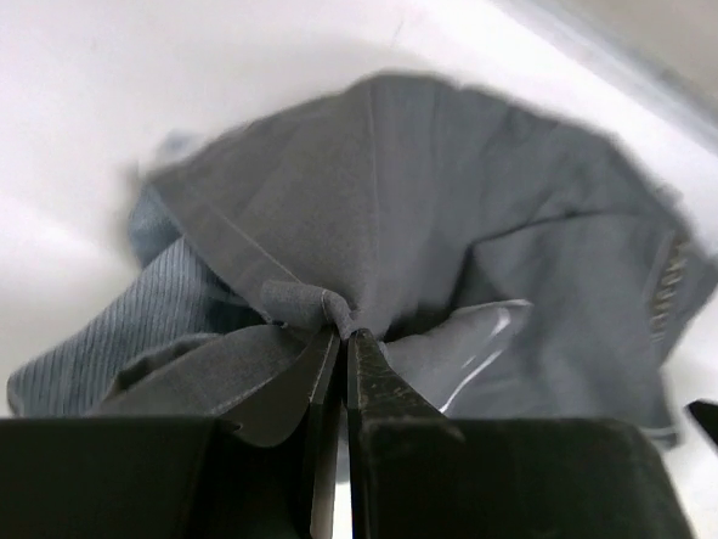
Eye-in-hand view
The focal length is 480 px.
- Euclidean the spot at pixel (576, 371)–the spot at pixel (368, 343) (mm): 283
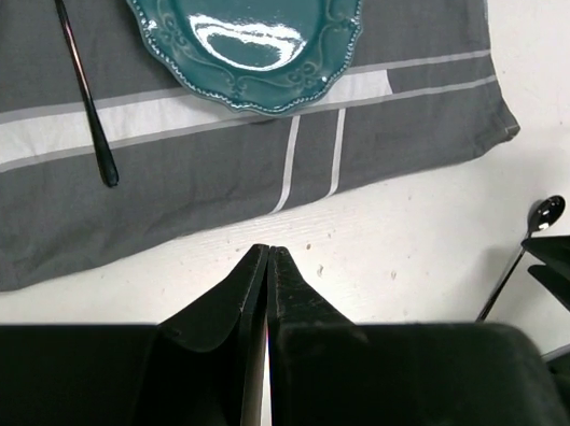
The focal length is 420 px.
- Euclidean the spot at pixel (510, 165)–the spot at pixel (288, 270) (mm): 487
